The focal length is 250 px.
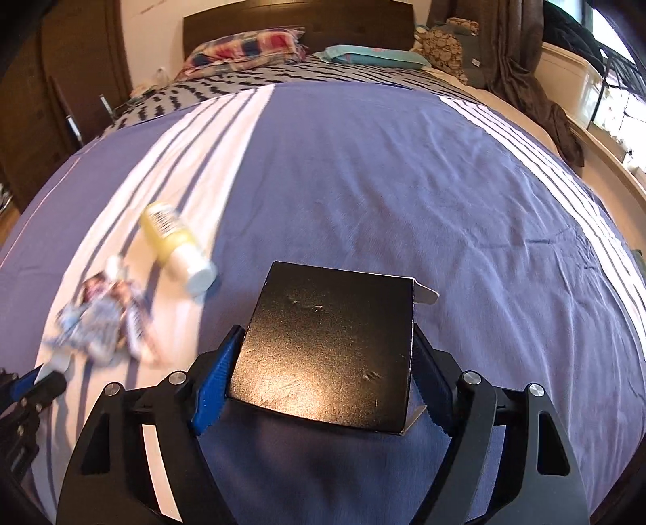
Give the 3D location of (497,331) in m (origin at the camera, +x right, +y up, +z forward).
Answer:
(0.106, -0.040, 0.120)

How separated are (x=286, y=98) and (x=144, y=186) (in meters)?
0.328

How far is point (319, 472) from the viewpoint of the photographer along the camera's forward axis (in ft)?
0.268

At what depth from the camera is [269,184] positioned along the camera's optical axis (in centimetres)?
21.3

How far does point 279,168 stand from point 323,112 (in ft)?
0.630

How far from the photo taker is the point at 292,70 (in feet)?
2.403

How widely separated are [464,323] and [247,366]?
0.117 m

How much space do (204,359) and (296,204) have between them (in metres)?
0.142

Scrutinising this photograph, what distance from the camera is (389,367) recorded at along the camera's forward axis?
0.287ft

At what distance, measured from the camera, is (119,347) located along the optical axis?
118mm

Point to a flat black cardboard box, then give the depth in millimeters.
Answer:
(331, 351), 94 millimeters

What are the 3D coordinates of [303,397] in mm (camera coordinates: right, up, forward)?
(-7, -48, 83)

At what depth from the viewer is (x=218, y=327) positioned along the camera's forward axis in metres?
0.131

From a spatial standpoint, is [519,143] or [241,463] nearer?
[241,463]

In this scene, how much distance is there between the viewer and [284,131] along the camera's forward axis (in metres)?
0.293

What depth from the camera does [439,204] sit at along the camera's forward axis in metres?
0.202

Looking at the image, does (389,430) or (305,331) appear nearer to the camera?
(389,430)

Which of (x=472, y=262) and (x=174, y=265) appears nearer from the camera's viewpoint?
(x=174, y=265)
